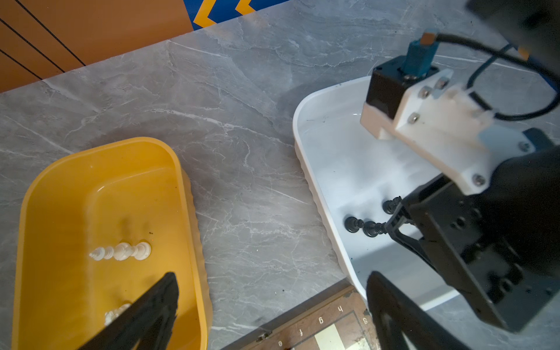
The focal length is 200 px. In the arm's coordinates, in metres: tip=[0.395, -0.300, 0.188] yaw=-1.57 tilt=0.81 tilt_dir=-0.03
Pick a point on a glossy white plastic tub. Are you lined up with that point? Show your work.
Glossy white plastic tub: at (360, 170)
Spot straight below the gripper: (267, 260)
Error right in the image ≈ 0.138 m
Error up in the image ≈ 0.114 m
Image right, in the arm's axes = (cos(yaw), sin(yaw)) = (cos(-1.57), sin(-1.57)) = (0.001, -1.000)
Image up, in the arm's axes = (-sin(yaw), cos(yaw)) = (1.000, 0.001)
Move = error right × image right + error up × image up = 0.138 × (0.001, -1.000) + 0.114 × (1.000, 0.001) = (0.114, -0.138) m
Goal = tip + move = (0.395, -0.300) + (0.114, -0.138) = (0.509, -0.438) m
Distance to move = √(0.114² + (-0.138)²) = 0.179 m
Lined up (within 0.02 m)? 0.179 ≥ 0.02, so no
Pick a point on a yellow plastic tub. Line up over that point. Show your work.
Yellow plastic tub: at (111, 194)
Spot straight below the gripper: (267, 260)
Error right in the image ≈ -0.213 m
Error up in the image ≈ 0.081 m
Image right, in the arm's axes = (cos(yaw), sin(yaw)) = (cos(-1.57), sin(-1.57)) = (0.001, -1.000)
Image up, in the arm's axes = (-sin(yaw), cos(yaw)) = (1.000, 0.001)
Move = error right × image right + error up × image up = -0.213 × (0.001, -1.000) + 0.081 × (1.000, 0.001) = (0.081, 0.213) m
Goal = tip + move = (0.395, -0.300) + (0.081, 0.213) = (0.476, -0.087) m
Distance to move = √(0.081² + 0.213²) = 0.228 m
Lined up already (within 0.02 m)? 0.228 ≥ 0.02, so no
